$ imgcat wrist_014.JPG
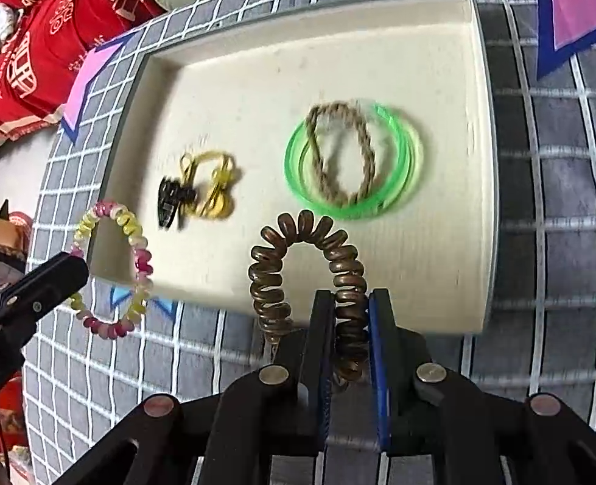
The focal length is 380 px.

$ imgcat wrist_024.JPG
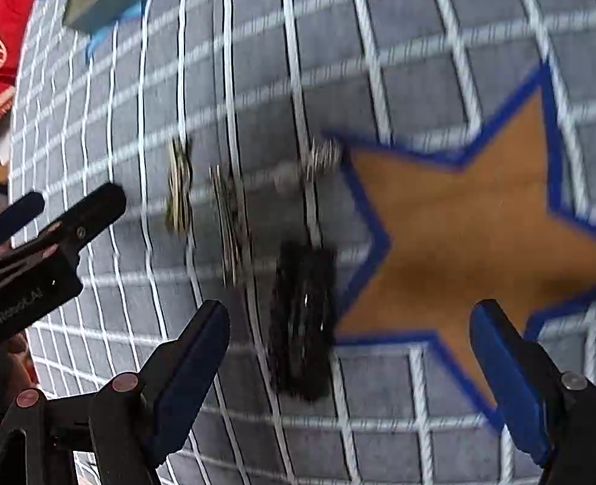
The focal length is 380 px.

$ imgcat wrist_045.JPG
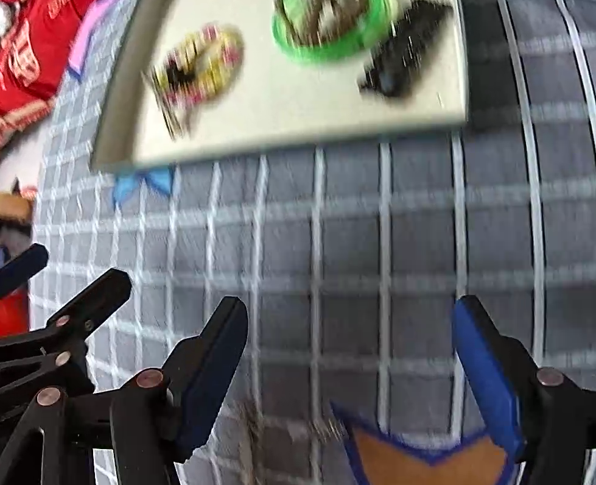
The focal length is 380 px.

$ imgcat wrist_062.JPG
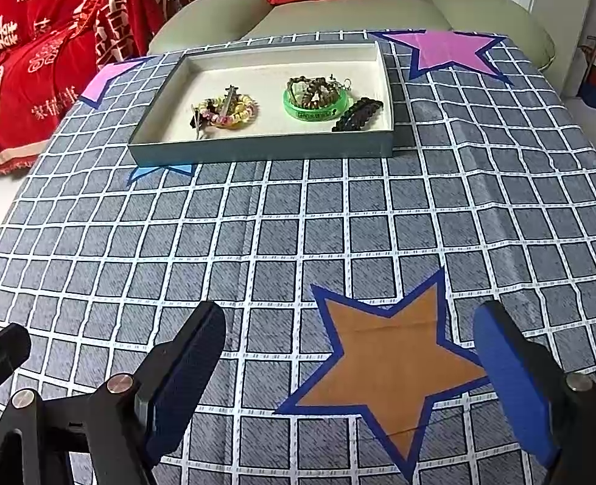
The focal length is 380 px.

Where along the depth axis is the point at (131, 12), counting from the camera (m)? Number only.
0.828
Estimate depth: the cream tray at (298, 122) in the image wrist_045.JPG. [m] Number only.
0.222
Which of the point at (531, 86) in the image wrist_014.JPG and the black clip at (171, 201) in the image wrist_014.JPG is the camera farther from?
black clip at (171, 201) in the image wrist_014.JPG
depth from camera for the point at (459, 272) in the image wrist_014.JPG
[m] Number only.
0.188
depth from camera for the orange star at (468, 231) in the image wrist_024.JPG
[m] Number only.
0.140
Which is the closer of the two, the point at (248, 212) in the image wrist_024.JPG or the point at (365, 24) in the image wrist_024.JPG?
point at (365, 24) in the image wrist_024.JPG
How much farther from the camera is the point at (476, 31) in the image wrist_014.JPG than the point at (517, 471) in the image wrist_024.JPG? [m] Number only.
0.046
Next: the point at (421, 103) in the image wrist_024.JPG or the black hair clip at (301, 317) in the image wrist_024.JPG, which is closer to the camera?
point at (421, 103) in the image wrist_024.JPG
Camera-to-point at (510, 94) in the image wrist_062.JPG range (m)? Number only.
0.418
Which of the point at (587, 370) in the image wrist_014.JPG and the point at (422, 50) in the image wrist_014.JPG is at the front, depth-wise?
point at (587, 370) in the image wrist_014.JPG
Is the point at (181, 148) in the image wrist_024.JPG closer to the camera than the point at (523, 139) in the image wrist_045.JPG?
nope
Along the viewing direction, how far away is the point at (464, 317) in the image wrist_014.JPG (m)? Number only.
0.178
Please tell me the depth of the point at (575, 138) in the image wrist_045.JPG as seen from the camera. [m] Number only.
0.146
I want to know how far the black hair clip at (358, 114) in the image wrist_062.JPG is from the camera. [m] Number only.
0.400
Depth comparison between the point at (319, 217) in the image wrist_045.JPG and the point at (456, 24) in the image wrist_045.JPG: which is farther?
point at (319, 217) in the image wrist_045.JPG
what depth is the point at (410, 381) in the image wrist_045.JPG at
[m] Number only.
0.178
